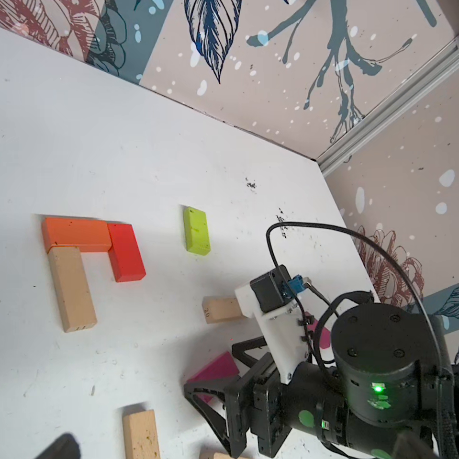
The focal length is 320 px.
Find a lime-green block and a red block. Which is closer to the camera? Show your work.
Lime-green block: pixel (193, 217), depth: about 44.4 cm
Red block: pixel (126, 261), depth: about 34.5 cm
Depths: 34.5 < 44.4
Closer: red block
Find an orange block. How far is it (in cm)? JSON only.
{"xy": [84, 235], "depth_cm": 32.7}
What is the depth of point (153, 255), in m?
0.392
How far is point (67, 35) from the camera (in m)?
0.457
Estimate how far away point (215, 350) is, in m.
0.390
